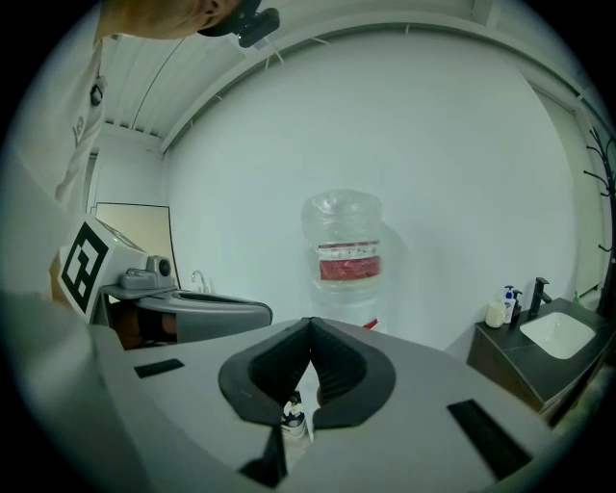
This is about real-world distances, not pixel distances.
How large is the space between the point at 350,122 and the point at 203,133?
1473mm

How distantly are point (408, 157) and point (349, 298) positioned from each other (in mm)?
627

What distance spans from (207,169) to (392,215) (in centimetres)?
139.2

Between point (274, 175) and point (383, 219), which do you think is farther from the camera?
point (274, 175)

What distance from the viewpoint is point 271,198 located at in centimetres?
76.6

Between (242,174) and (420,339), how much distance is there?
1352 millimetres

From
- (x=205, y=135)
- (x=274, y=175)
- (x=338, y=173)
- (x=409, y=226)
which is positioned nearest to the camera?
(x=409, y=226)

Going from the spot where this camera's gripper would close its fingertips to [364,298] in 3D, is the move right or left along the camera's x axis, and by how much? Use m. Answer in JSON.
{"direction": "right", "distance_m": 0.161}

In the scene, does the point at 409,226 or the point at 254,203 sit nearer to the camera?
the point at 409,226

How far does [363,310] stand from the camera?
1.257 ft

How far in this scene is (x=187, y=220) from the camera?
1155 millimetres

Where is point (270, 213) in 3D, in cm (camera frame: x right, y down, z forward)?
(-20.9, -17.4, 76.9)

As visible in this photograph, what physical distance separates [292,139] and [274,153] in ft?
0.42

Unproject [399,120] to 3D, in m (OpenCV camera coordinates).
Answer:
(0.427, -0.587, 0.493)

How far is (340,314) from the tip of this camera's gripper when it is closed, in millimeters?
336

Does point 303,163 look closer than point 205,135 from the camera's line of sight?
Yes

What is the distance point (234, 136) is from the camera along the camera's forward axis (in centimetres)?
88.3

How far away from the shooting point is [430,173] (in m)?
0.47

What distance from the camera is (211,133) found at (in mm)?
1011

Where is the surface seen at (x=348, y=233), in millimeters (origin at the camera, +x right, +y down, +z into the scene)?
(107, -31, 384)

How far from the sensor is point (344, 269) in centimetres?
37.8

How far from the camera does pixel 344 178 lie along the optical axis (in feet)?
2.03

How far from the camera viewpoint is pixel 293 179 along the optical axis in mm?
714

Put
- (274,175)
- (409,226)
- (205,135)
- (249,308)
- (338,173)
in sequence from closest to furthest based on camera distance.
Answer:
1. (249,308)
2. (409,226)
3. (338,173)
4. (274,175)
5. (205,135)

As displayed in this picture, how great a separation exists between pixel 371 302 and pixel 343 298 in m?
0.09

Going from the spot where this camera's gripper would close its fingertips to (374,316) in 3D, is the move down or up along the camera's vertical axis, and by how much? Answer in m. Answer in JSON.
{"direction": "down", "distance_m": 0.178}

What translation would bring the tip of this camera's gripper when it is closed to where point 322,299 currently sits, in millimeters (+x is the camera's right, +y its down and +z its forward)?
(47, 109, 306)
